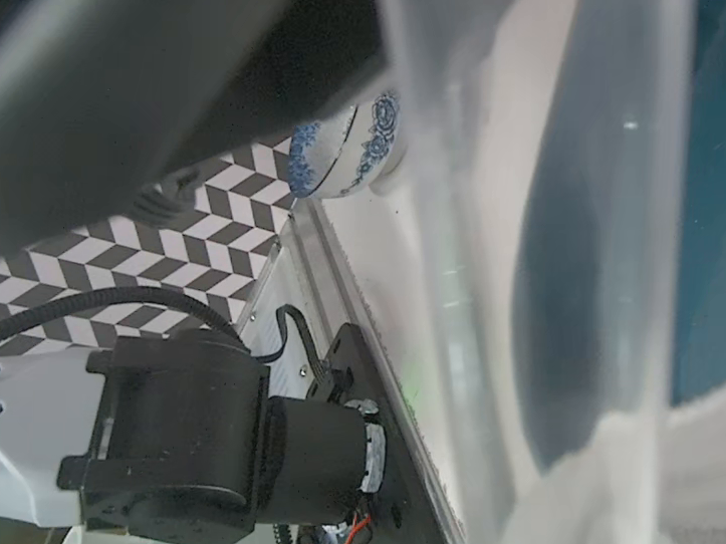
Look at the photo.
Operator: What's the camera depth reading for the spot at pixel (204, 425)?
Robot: About 33.9 centimetres.
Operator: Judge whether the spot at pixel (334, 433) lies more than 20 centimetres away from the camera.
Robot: Yes
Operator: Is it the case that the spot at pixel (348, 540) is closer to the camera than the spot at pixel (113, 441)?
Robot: No
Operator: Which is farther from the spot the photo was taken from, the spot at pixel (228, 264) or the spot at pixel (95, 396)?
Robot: The spot at pixel (228, 264), by depth.
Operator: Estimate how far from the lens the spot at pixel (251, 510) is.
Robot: I'd estimate 35.2 centimetres.
